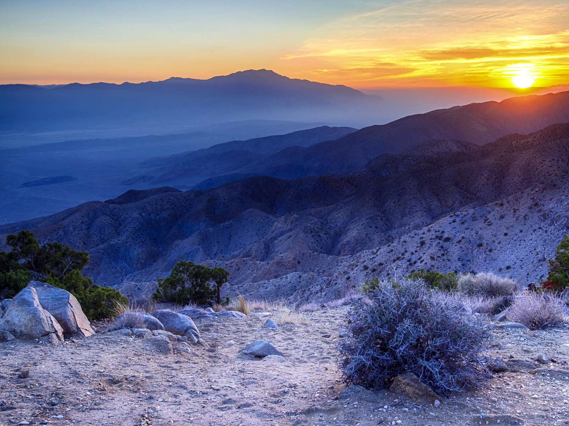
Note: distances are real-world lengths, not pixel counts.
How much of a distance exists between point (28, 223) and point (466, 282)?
280 ft

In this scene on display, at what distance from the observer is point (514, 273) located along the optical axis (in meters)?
25.0

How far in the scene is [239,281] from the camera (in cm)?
3824

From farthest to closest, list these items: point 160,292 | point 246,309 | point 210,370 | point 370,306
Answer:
point 160,292
point 246,309
point 210,370
point 370,306

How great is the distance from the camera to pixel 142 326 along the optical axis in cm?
793

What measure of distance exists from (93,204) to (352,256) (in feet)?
167

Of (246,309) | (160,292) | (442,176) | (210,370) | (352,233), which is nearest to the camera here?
(210,370)

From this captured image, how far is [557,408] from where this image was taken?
4377 millimetres

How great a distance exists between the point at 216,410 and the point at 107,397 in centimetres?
132

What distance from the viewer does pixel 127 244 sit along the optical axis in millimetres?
59701

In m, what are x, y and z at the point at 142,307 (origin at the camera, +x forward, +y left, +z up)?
(12.00, 3.91, -2.62)

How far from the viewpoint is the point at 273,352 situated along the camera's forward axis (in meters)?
7.35

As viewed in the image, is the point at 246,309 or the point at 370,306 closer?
the point at 370,306

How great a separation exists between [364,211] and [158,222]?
3361cm

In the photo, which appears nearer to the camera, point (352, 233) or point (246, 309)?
point (246, 309)

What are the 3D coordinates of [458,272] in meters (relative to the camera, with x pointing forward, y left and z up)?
(26.63, -10.79, -3.72)

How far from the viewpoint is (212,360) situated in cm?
700

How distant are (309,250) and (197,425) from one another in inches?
1515

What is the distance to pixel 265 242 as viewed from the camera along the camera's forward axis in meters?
48.8

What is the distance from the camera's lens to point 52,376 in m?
5.42

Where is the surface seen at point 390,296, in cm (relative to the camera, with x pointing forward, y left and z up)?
(520, -128, -102)

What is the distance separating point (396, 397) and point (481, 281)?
9.79 metres

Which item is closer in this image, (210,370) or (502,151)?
(210,370)
